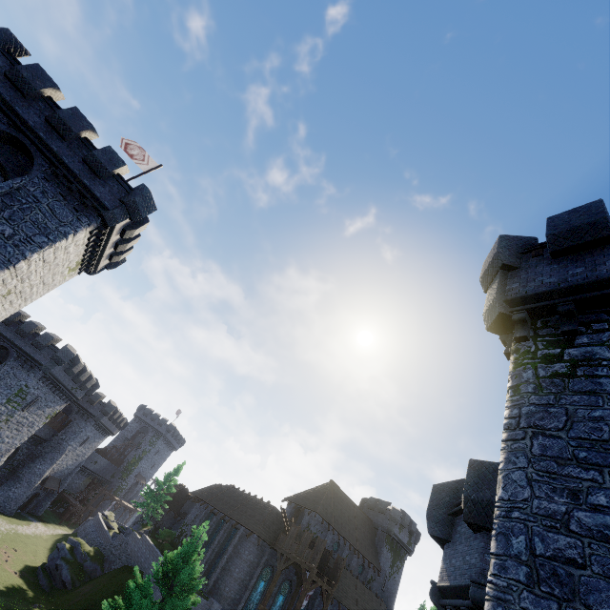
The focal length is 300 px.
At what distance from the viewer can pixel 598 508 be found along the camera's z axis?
4.77 meters

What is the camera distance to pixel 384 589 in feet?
143

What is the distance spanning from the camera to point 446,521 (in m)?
11.1

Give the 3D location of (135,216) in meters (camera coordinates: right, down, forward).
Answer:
(-10.61, -5.53, 19.12)

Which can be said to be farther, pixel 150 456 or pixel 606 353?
pixel 150 456

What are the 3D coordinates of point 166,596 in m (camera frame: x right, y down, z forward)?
(-6.35, 13.34, 13.97)

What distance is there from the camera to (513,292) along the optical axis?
901 centimetres

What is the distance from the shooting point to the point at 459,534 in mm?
10070

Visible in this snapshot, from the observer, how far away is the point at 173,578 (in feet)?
47.9

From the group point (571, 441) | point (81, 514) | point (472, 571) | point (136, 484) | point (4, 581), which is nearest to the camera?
point (571, 441)

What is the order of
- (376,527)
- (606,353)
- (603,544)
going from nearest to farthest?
(603,544) → (606,353) → (376,527)

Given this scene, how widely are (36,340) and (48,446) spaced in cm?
2231

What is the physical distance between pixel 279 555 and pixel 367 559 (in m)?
20.1

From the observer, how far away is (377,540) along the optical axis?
46438 millimetres

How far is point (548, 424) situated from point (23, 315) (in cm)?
4783

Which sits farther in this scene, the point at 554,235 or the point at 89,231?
the point at 89,231

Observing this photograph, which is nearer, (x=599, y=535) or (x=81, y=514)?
(x=599, y=535)

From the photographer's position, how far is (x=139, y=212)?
19.1 m

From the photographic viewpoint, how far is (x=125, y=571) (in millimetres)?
31125

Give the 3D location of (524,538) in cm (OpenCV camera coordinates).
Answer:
(362, 384, 503)

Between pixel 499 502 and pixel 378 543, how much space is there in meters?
52.6

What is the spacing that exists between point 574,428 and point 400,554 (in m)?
55.8

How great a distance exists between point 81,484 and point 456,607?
73.7 metres
